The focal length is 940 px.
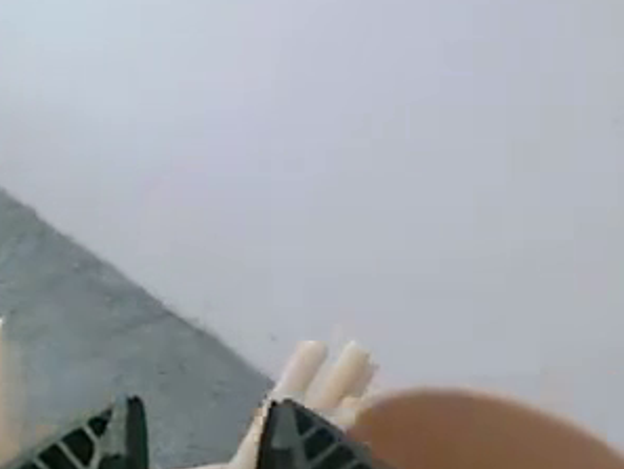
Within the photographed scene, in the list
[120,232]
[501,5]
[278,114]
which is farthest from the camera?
[120,232]

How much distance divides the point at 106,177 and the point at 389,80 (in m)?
0.212

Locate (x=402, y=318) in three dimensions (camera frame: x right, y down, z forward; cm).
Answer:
(4.8, 4.5, 51.7)

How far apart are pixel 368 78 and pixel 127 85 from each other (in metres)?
0.167

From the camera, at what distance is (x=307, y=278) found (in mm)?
540

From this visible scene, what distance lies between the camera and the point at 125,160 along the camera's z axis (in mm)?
594

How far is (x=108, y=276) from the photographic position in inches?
23.10

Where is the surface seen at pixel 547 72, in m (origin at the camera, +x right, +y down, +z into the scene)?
(0.106, -0.073, 0.445)

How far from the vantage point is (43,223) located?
61.1cm

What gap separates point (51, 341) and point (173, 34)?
192 millimetres

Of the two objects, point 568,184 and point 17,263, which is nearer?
point 568,184

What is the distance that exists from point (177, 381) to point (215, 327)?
0.267 ft

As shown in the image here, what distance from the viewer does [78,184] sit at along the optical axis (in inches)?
24.47

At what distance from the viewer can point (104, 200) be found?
0.612 m

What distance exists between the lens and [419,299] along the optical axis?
50.8cm

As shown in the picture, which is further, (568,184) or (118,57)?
(118,57)

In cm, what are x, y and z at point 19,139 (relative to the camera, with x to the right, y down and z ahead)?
(-20.2, -6.6, 64.1)

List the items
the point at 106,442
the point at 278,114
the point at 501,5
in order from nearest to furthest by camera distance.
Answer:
the point at 106,442 < the point at 501,5 < the point at 278,114

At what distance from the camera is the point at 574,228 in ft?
1.493

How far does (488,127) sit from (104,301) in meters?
0.248

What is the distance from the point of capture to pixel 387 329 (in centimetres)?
52.3

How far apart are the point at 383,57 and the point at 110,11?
187 millimetres

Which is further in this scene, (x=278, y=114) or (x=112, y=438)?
(x=278, y=114)
